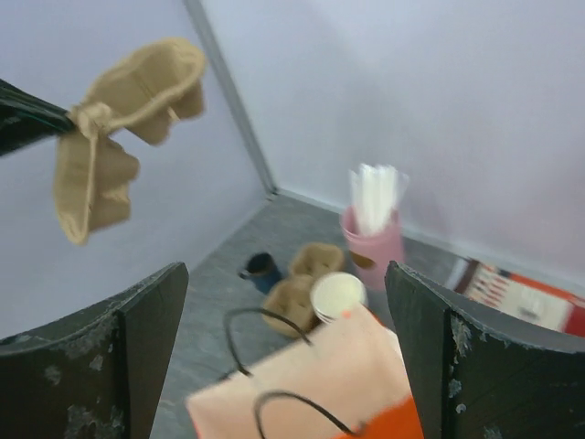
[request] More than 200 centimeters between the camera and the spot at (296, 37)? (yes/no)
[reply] No
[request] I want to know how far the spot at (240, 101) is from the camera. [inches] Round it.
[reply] 38 inches, roughly.
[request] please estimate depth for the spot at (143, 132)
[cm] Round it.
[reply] 29 centimeters from the camera.
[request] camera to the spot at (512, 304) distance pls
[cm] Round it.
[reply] Maybe 61 centimeters.
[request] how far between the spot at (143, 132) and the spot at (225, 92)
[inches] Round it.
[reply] I'd say 27 inches.
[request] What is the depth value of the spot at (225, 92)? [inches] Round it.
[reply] The depth is 37 inches.
